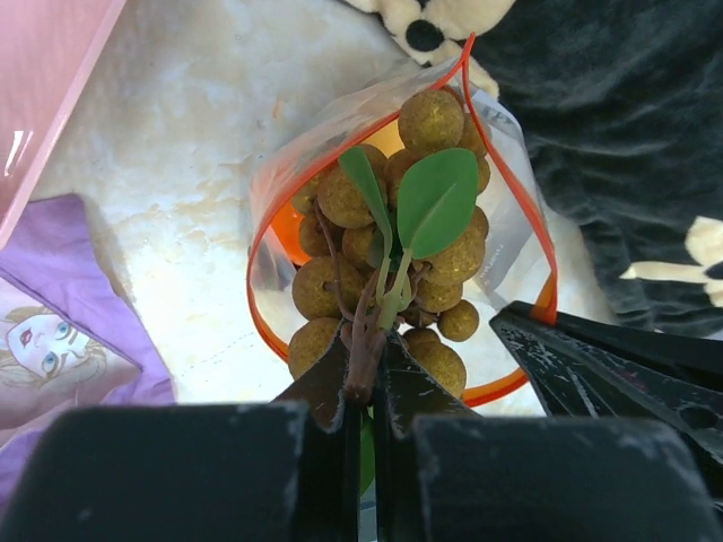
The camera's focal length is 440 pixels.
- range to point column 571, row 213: 44 cm
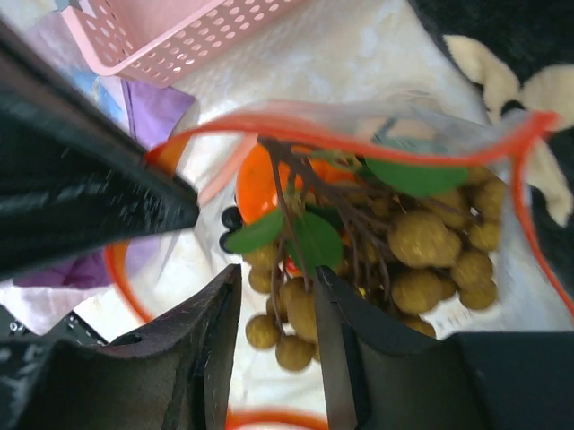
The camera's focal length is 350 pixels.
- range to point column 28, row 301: 30 cm
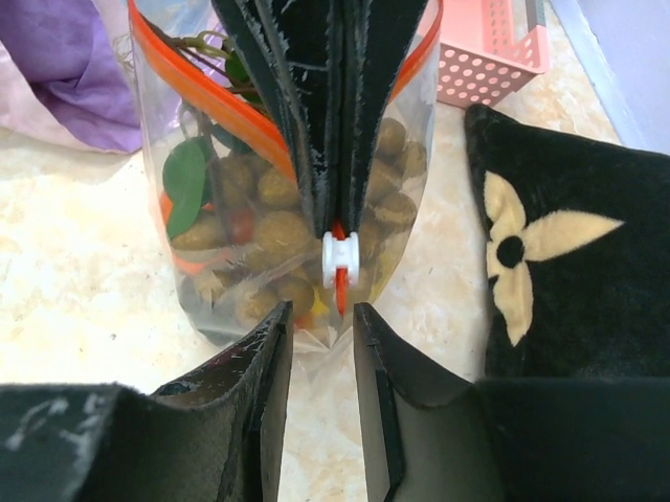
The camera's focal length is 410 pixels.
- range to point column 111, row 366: 29 cm
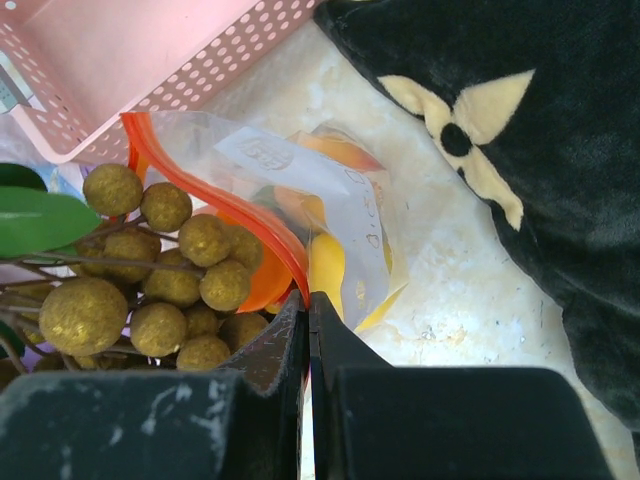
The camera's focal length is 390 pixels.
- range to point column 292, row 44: 37 cm
